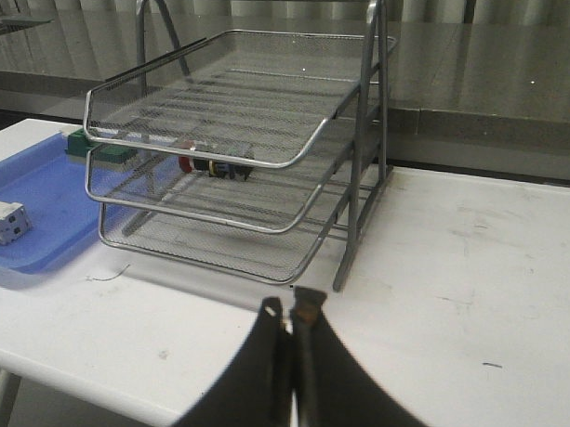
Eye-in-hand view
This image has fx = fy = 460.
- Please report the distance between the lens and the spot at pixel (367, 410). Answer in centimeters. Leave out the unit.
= 6.7
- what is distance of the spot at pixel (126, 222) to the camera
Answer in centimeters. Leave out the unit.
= 59.4
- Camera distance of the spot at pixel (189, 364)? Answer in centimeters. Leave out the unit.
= 40.9
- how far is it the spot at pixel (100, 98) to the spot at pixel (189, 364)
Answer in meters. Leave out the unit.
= 0.293
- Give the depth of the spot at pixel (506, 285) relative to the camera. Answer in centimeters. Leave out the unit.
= 47.9
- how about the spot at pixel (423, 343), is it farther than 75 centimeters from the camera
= no
